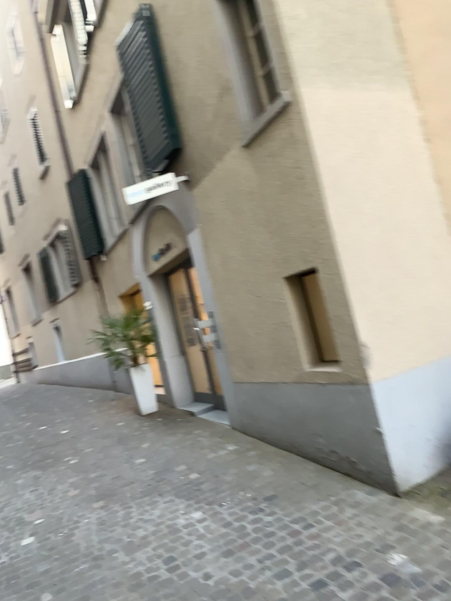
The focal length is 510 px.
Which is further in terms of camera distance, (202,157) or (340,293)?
(202,157)

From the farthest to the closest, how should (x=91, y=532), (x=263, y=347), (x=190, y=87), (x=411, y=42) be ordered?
(x=190, y=87) → (x=263, y=347) → (x=411, y=42) → (x=91, y=532)

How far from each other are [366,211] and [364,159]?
0.37 m

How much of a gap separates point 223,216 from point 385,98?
5.65 feet

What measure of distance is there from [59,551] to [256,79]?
12.4ft

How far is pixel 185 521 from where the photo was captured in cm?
340

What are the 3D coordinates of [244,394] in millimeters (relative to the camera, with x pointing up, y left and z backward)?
(-939, -176, -4961)

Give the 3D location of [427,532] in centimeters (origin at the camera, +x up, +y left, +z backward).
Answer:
(-124, -107, -268)

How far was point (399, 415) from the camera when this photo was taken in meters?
3.28

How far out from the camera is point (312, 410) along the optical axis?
12.9ft

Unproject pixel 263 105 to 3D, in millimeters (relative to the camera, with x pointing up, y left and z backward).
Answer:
(1523, -290, -3986)

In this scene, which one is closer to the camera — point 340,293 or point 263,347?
point 340,293

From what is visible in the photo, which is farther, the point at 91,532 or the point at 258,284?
the point at 258,284

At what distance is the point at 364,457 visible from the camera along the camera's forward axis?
3414mm

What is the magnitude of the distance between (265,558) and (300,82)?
9.62ft

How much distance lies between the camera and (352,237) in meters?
3.33

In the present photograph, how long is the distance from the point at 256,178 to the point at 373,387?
1866mm

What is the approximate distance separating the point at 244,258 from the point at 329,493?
2.06 metres

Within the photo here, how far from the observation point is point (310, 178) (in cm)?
336

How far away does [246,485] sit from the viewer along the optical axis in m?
3.80

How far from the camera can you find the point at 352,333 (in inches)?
129

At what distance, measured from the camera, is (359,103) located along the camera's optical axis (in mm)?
3551

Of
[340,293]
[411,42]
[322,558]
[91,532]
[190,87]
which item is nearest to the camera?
[322,558]
